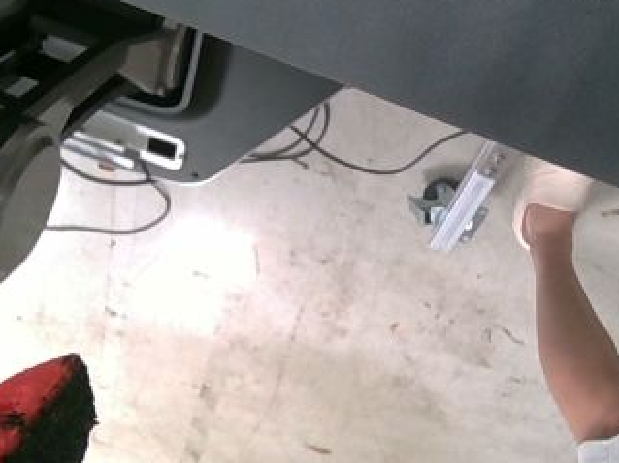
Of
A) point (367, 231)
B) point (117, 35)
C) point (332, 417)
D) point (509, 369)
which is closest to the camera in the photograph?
point (117, 35)

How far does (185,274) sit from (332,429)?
2.119 feet

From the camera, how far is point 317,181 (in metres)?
1.477

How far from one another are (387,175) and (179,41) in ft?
2.119

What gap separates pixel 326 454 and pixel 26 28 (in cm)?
165.6

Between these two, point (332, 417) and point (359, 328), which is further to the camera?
point (332, 417)

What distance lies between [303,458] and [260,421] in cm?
19.6

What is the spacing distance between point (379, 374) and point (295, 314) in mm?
274

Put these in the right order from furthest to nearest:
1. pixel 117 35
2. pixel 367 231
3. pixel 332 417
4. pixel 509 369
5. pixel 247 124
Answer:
pixel 332 417, pixel 509 369, pixel 367 231, pixel 247 124, pixel 117 35

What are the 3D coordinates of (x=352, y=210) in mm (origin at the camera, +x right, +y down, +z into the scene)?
(88, -43, 1510)

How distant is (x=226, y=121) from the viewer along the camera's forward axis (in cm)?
98.5

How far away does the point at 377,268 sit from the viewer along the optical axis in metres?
1.606

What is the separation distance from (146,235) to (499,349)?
2.743 feet

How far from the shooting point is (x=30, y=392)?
89 mm

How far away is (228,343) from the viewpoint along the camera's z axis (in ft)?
6.259

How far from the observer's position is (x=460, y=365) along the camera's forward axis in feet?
5.814

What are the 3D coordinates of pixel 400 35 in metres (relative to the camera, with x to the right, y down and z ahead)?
(0.026, -0.055, 0.208)

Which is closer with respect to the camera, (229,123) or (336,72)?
(336,72)

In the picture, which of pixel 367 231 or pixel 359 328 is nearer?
pixel 367 231

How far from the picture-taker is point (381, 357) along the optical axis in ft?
5.965

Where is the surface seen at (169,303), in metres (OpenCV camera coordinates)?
(-0.330, 0.171, 1.843)

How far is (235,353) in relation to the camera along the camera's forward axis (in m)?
1.927

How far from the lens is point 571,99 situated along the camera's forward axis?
210mm
